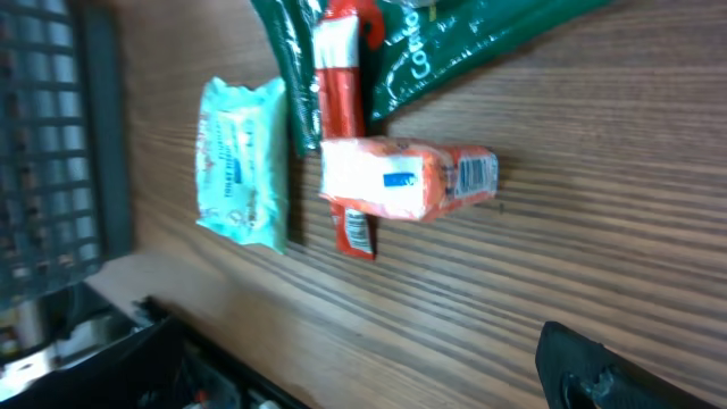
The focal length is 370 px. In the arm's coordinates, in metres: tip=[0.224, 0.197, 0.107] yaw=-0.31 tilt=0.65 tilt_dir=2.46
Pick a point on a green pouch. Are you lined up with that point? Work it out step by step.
Green pouch: pixel (448, 35)
Where the gripper would land, going straight down: (495, 233)
Offset right in the picture ≈ -0.026 m
Offset up in the picture ≈ 0.097 m
Picture right, in the arm's axes = (cos(yaw), sin(yaw)) = (cos(-0.31), sin(-0.31)) = (0.952, -0.305)
Picture up, in the arm's axes = (-sin(yaw), cos(yaw)) = (0.305, 0.952)
Move = offset right × picture right + offset up × picture up = -0.026 × (0.952, -0.305) + 0.097 × (0.305, 0.952) = (0.005, 0.100) m
New position = tip + move = (0.224, 0.197) + (0.005, 0.100) = (0.229, 0.297) m
Distance to move = √(0.005² + 0.100²) = 0.100 m
Lined up (within 0.02 m)? 0.100 ≥ 0.02, so no
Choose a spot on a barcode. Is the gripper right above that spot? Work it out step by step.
Barcode: pixel (357, 226)
Where the gripper would land, going straight down: (495, 233)
Offset right in the picture ≈ -0.082 m
Offset up in the picture ≈ -0.007 m
Picture right, in the arm's axes = (cos(yaw), sin(yaw)) = (cos(-0.31), sin(-0.31)) = (0.952, -0.305)
Picture up, in the arm's axes = (-sin(yaw), cos(yaw)) = (0.305, 0.952)
Move = offset right × picture right + offset up × picture up = -0.082 × (0.952, -0.305) + (-0.007) × (0.305, 0.952) = (-0.080, 0.018) m
New position = tip + move = (0.224, 0.197) + (-0.080, 0.018) = (0.144, 0.215) m
Distance to move = √((-0.080)² + 0.018²) = 0.082 m
Lined up (within 0.02 m)? 0.082 ≥ 0.02, so no
